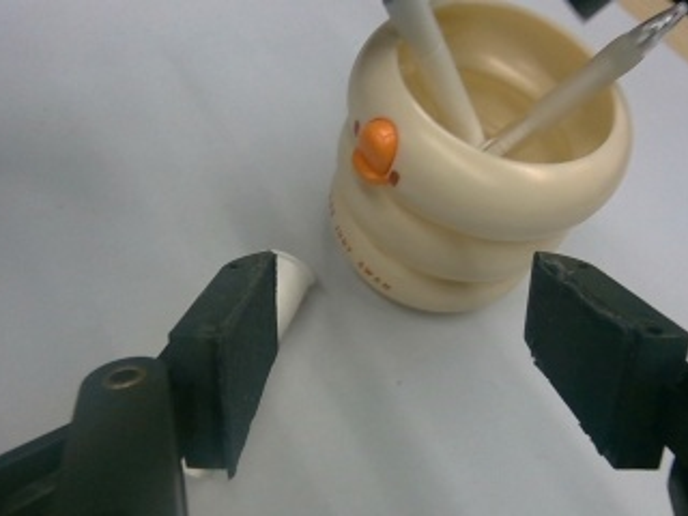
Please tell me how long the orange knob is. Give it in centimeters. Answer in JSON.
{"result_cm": 2.0}
